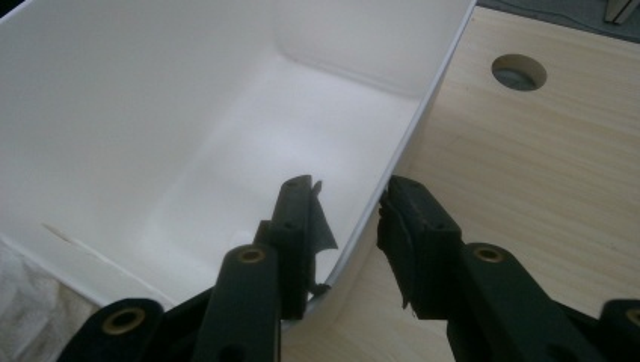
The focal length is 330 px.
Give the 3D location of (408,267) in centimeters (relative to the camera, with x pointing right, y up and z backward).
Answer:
(2.2, -2.1, -8.0)

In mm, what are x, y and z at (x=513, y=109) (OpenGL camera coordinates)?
(173, 64, -290)

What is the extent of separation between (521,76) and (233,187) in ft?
0.996

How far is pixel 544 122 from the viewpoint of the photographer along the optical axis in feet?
0.922

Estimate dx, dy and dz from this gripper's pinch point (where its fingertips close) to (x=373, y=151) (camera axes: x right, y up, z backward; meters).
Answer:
(0.036, 0.031, -0.160)

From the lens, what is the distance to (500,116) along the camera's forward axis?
286 mm

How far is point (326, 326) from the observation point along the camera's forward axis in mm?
213

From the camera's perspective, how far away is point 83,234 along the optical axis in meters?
0.226

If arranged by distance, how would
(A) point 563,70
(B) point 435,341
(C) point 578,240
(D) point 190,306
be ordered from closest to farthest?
(D) point 190,306 → (B) point 435,341 → (C) point 578,240 → (A) point 563,70

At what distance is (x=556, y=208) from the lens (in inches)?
9.59

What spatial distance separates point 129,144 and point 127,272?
93mm

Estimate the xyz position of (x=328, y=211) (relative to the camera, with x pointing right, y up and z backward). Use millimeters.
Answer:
(7, -24, -251)

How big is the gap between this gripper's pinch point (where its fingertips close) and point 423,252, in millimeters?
42

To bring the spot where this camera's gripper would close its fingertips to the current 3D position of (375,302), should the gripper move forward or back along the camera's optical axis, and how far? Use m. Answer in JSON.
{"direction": "forward", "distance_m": 0.106}

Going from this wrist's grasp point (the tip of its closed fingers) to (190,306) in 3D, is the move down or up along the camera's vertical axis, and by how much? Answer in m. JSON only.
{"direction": "down", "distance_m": 0.018}

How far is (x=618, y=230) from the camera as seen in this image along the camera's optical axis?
23.4 cm

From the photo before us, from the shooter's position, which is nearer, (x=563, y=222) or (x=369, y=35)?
(x=563, y=222)

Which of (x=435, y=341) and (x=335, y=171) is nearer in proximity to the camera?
(x=435, y=341)

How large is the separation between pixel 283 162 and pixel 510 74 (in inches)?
9.90

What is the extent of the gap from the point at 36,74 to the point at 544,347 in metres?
0.262

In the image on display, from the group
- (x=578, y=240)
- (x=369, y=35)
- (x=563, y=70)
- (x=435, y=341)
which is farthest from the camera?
(x=563, y=70)

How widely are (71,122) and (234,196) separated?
0.386ft

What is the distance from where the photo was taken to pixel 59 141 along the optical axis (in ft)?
0.688

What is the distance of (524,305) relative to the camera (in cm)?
5.6

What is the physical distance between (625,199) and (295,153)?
0.255 meters

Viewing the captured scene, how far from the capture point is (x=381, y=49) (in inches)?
11.11

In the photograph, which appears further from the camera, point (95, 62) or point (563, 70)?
point (563, 70)
